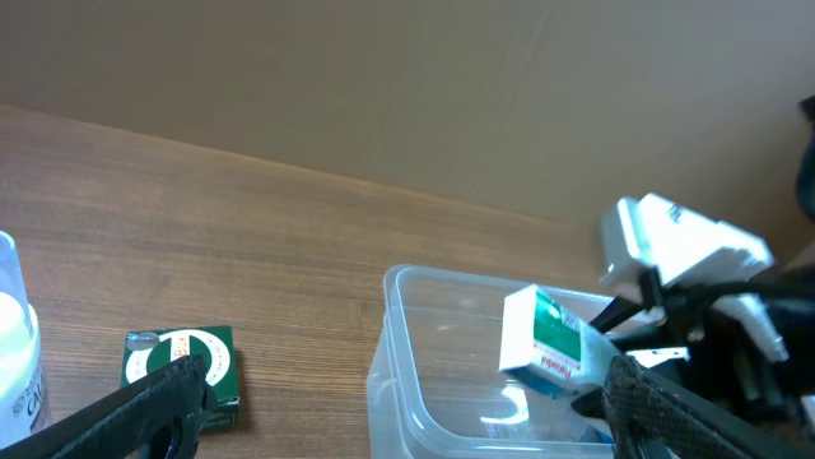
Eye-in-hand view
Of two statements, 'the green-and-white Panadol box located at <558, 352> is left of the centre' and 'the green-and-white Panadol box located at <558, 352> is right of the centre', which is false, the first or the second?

the first

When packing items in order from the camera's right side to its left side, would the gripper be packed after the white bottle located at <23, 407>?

no

